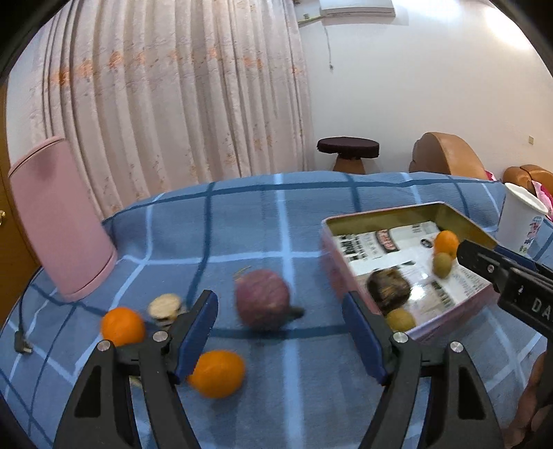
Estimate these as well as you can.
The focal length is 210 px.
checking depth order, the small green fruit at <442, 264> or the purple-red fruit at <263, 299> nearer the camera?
the purple-red fruit

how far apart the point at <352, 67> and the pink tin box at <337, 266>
249.5 centimetres

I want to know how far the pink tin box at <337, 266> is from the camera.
18.2 centimetres

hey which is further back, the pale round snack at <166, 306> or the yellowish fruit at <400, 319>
the pale round snack

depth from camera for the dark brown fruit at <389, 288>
15.7 centimetres

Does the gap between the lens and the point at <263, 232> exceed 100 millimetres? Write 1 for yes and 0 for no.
1

